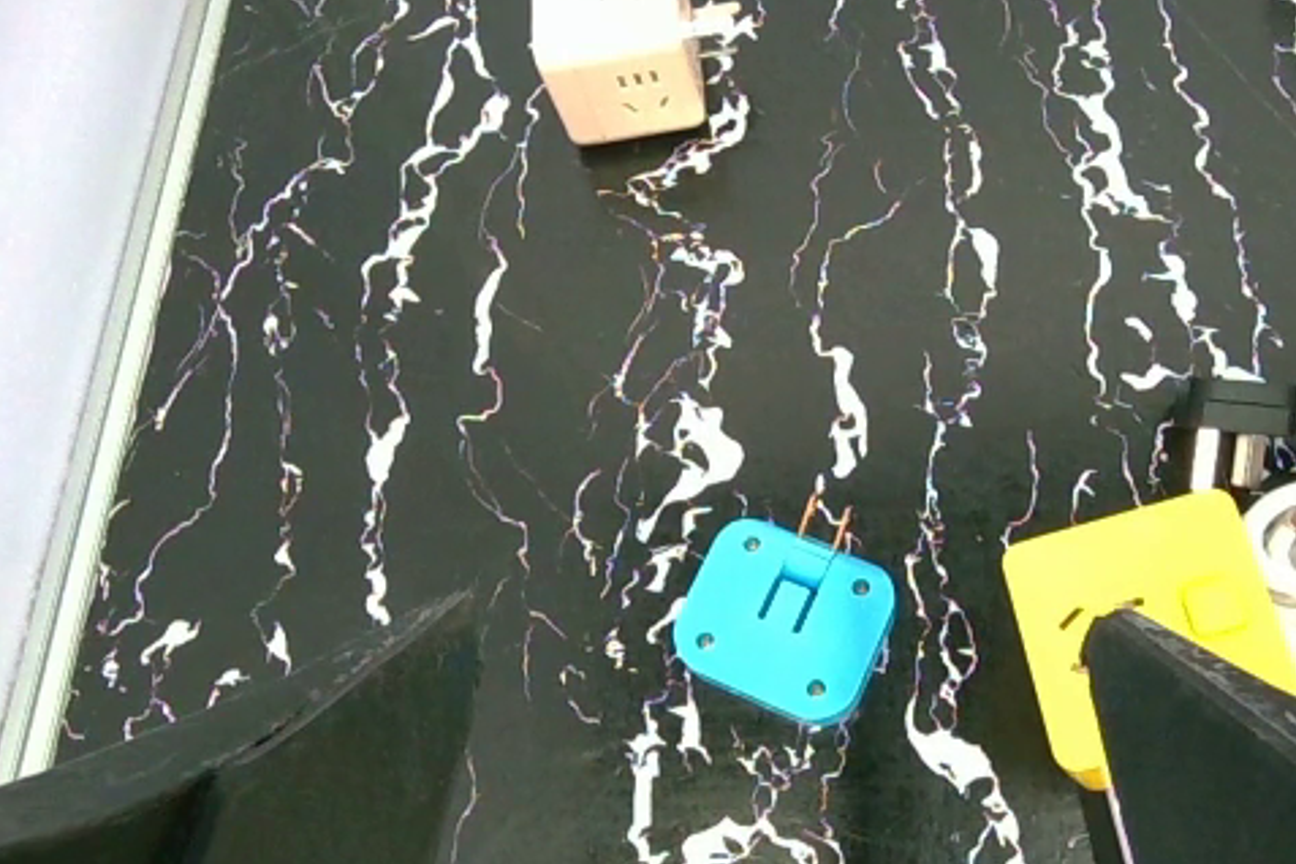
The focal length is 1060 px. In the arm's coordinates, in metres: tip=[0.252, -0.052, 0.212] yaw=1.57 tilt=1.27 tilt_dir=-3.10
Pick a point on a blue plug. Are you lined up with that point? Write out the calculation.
Blue plug: at (783, 620)
Where the gripper would land, going straight down: (869, 798)
Gap right in the image ≈ -0.026 m
Gap up in the image ≈ 0.054 m
Image right, in the arm's axes = (cos(yaw), sin(yaw)) = (cos(1.57), sin(1.57)) = (0.001, 1.000)
Image up, in the arm's axes = (-sin(yaw), cos(yaw)) = (-1.000, 0.001)
Move = gap right × image right + gap up × image up = -0.026 × (0.001, 1.000) + 0.054 × (-1.000, 0.001) = (-0.054, -0.026) m
Target = tip + move = (0.252, -0.052) + (-0.054, -0.026) = (0.198, -0.078) m
Distance to move = √((-0.054)² + (-0.026)²) = 0.060 m
Lined up (within 0.02 m)? 0.060 ≥ 0.02, so no
